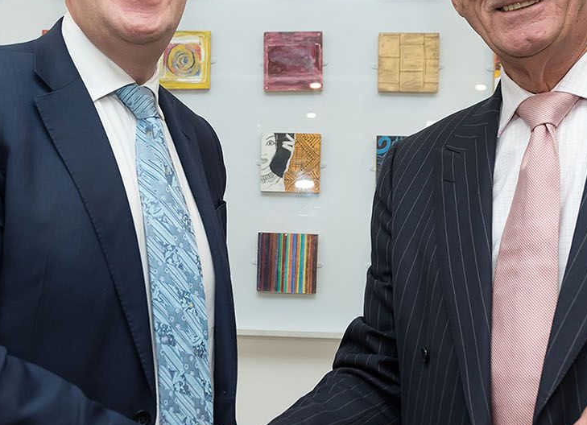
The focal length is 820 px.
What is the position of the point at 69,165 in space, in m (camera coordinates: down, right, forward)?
(-0.07, -0.35, 1.32)

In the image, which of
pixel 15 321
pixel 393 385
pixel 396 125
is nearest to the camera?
pixel 15 321

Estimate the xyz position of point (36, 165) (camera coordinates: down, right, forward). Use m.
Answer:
(-0.07, -0.40, 1.31)

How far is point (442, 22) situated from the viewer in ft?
7.88

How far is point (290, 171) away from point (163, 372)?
1188mm

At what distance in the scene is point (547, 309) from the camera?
1316 millimetres

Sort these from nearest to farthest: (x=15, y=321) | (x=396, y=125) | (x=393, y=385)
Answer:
(x=15, y=321)
(x=393, y=385)
(x=396, y=125)

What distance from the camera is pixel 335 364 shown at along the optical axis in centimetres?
178

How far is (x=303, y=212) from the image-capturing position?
2.46m

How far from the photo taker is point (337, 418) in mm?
1615

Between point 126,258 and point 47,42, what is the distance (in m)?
0.44

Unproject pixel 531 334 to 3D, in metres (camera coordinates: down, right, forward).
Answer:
(0.20, 0.39, 1.32)

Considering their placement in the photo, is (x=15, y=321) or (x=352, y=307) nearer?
(x=15, y=321)

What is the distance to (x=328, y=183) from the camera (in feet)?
8.05

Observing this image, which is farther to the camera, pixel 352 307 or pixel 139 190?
pixel 352 307

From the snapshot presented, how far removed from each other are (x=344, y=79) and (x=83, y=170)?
1261 mm

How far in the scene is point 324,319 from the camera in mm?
2451

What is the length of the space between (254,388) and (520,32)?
1462 millimetres

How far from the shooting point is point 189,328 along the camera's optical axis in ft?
4.52

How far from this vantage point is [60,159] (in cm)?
133

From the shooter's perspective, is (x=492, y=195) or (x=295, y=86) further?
(x=295, y=86)

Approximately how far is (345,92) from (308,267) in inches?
20.9

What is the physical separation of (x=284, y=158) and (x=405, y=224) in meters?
0.89
